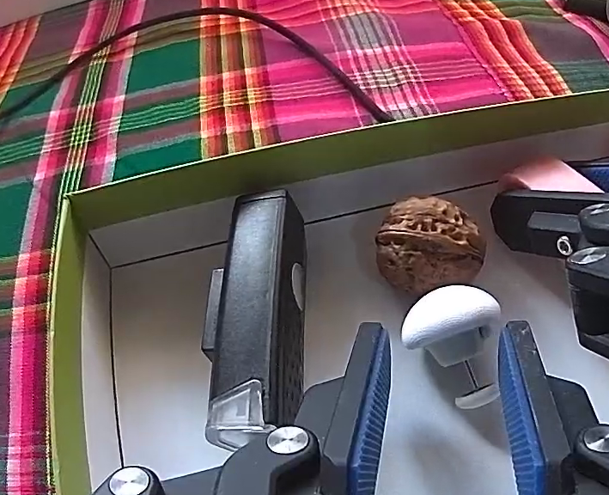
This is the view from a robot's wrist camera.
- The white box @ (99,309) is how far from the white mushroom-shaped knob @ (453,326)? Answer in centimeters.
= 10.0
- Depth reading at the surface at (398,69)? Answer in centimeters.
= 21.9
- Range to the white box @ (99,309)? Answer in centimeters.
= 14.9
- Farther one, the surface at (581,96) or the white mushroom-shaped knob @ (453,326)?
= surface at (581,96)
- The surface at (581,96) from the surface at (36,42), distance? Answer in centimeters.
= 29.3
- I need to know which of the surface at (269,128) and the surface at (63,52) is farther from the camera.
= surface at (63,52)
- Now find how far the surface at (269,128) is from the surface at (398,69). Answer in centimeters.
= 6.6
